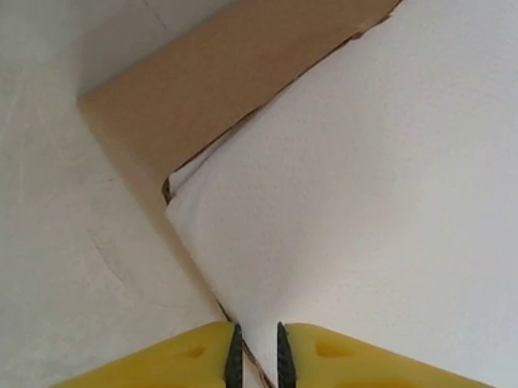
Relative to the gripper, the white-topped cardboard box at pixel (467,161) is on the right.
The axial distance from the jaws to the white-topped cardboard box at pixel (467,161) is 3.2 cm.
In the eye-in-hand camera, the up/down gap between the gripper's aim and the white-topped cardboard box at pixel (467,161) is 2.1 cm up.
